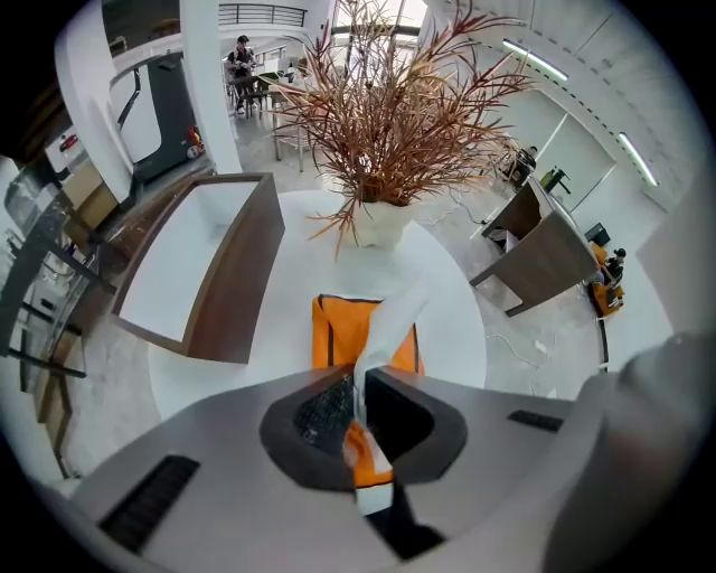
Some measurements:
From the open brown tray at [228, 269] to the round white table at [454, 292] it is 11.4 inches.
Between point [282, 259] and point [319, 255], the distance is 2.1 inches.
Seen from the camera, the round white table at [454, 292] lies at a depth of 9.7 inches.
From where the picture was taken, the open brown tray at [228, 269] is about 4.6 inches away.
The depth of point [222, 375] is 5.8 inches.
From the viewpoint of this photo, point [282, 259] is 8.9 inches away.
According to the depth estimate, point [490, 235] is 56.3 inches from the camera.
